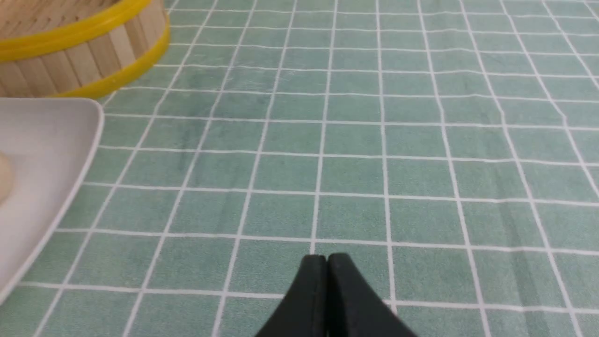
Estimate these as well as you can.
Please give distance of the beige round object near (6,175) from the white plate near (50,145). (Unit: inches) 2.1 in
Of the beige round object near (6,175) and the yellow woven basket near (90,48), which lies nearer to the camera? the beige round object
